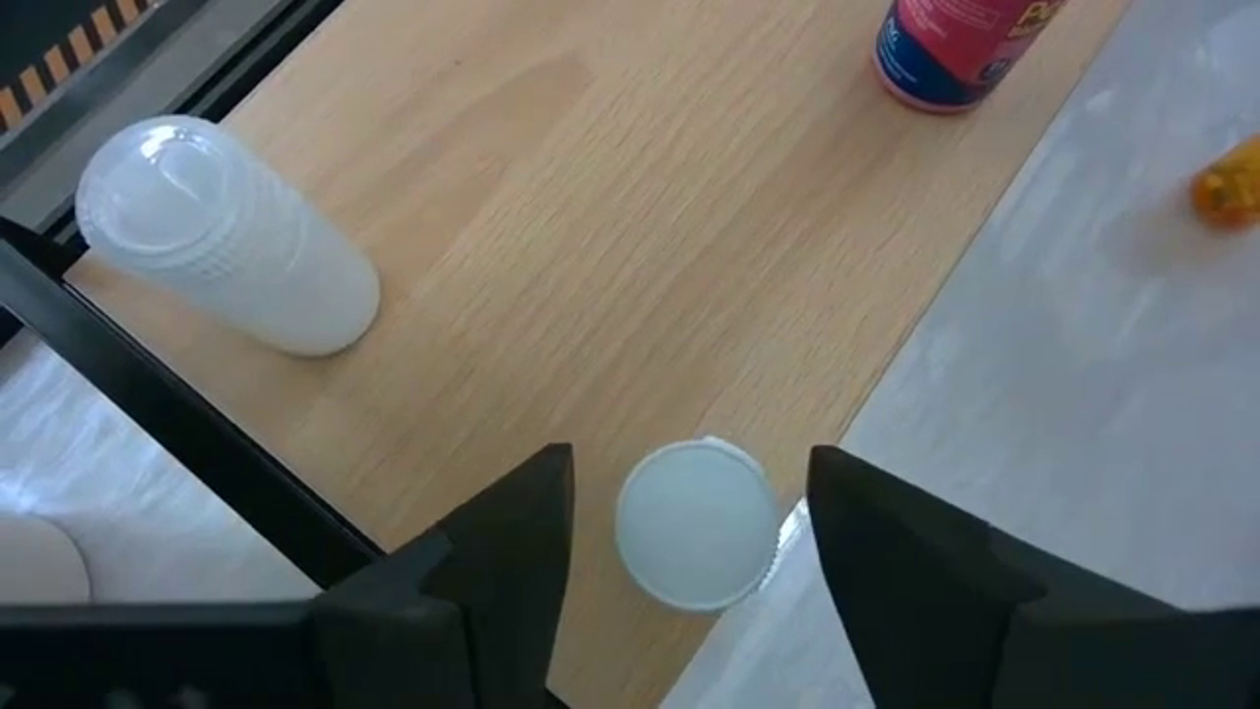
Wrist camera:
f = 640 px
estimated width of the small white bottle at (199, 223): 3.2 cm
